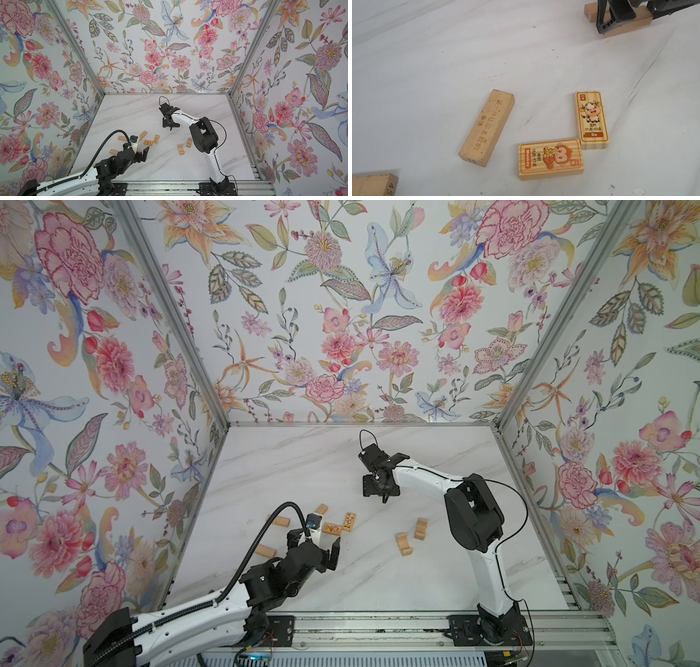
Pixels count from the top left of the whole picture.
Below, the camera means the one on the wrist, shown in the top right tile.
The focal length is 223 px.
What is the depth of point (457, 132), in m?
0.236
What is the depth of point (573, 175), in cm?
21.6
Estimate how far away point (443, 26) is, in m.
0.326
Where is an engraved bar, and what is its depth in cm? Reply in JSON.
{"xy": [486, 128], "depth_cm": 22.4}
